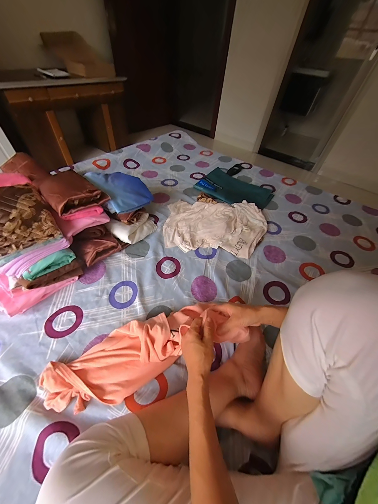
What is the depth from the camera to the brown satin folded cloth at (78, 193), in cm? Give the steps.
Edge pixels: (38, 186), (108, 199)
Actual size across the view ≈ 22.8 cm
Apparent size = sqrt((108 - 38)^2 + (199 - 186)^2) = 71 px
Focal length ≈ 180 px
Depth = focal length * actual size / apparent size = 180 * 22.8 / 71 = 57.8 cm
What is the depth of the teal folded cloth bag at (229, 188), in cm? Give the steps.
Edge pixels: (203, 177), (268, 205)
Actual size across the view ≈ 39.0 cm
Apparent size = sqrt((268 - 203)^2 + (205 - 177)^2) = 71 px
Depth = focal length * actual size / apparent size = 180 * 39.0 / 71 = 98.9 cm
